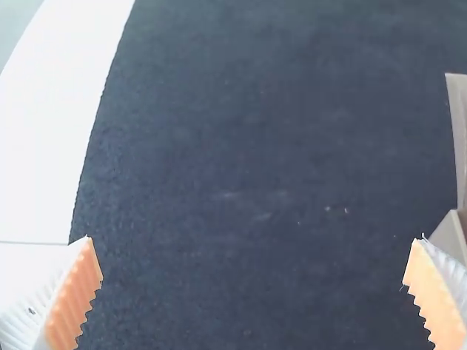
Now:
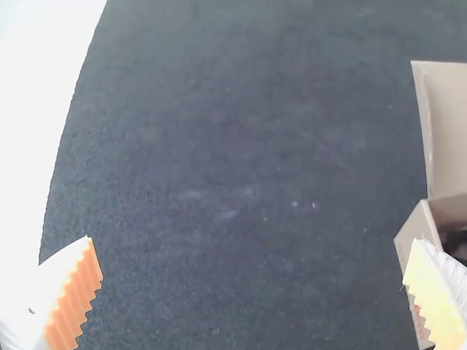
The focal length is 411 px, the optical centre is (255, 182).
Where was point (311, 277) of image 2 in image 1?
[342, 280]
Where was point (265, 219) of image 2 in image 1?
[298, 222]
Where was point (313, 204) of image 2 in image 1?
[345, 209]
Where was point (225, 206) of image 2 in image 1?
[259, 208]
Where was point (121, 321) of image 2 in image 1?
[151, 320]
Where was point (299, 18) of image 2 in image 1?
[330, 22]
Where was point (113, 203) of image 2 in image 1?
[145, 201]
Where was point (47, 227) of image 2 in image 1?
[76, 223]
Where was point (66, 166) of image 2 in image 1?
[96, 163]
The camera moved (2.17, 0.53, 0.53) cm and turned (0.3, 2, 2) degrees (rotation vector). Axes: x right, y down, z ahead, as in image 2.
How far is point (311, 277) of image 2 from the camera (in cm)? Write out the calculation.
Match in image 1: (342, 280)
Lens distortion: too large to triangulate
Depth by eye ≈ 38.9 cm
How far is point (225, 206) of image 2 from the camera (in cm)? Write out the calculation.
Match in image 1: (259, 208)
Lens distortion: small
Corrected for the turn = (259, 208) rotated by (-0.3, -2, -2) degrees = (246, 210)
Parallax in x = 246 - 225 = 21 px
Pixels from centre = 246 - 255 = -9 px
Depth = (focal length × move right - pixels from centre × move ahead) / parallax = (411 × 2.17 - (-9) × 0.53) / 21 = (891.87 - (-4.77)) / 21 = 896.64 / 21 = 42.7 cm
